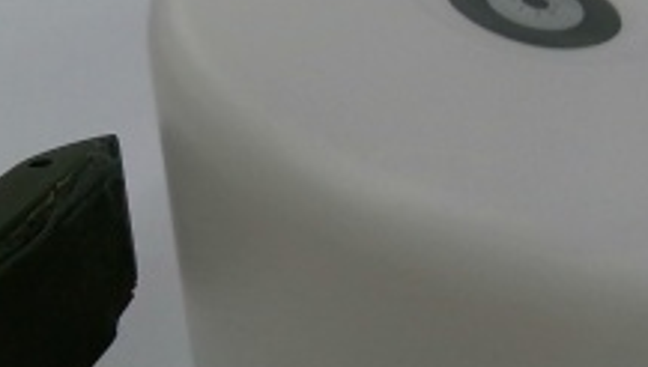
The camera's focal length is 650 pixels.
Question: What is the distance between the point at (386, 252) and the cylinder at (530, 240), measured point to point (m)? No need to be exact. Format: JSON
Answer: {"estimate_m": 0.01}

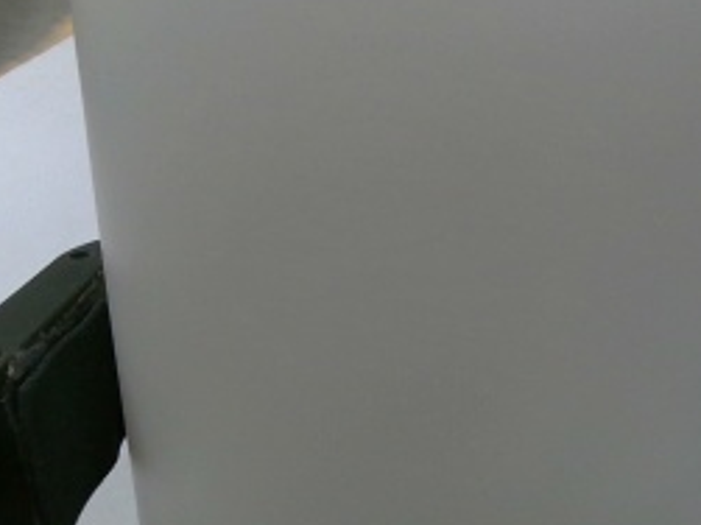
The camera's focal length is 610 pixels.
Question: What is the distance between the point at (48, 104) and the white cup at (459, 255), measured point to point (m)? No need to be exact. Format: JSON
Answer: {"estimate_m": 0.34}

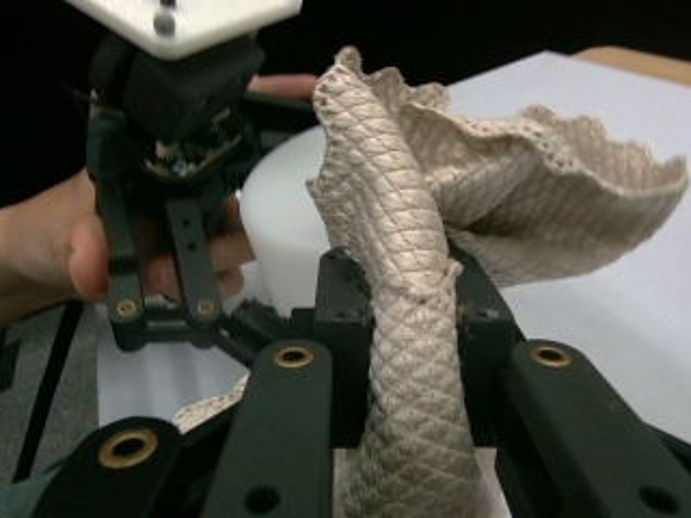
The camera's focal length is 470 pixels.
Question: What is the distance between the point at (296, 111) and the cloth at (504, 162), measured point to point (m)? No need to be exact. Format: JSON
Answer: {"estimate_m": 0.13}

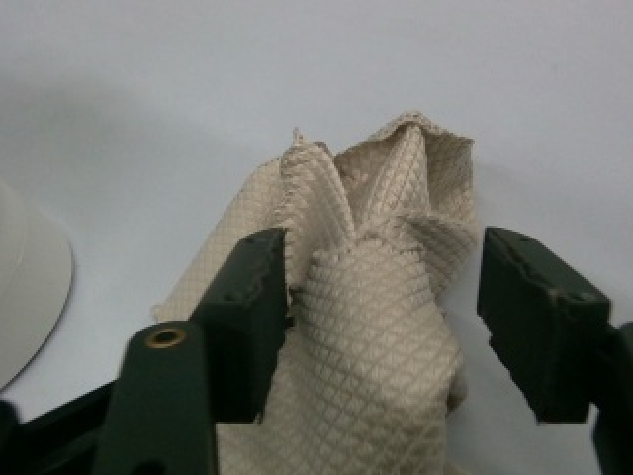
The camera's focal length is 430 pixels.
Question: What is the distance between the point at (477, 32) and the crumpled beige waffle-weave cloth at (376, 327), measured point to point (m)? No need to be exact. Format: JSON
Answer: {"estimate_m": 0.17}

